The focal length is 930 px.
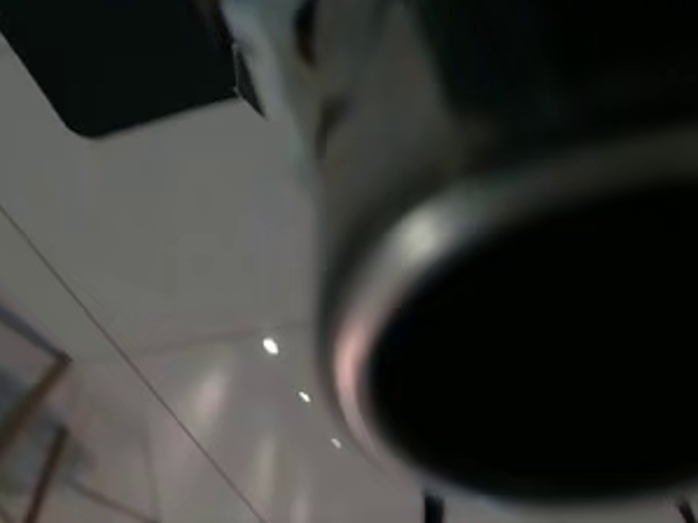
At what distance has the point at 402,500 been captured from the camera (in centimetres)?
148.8

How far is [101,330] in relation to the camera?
1.288m

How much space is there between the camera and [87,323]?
1281mm

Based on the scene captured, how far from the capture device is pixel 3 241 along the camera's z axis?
118.2 cm

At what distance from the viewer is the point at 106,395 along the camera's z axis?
4.592ft

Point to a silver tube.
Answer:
[624,199]
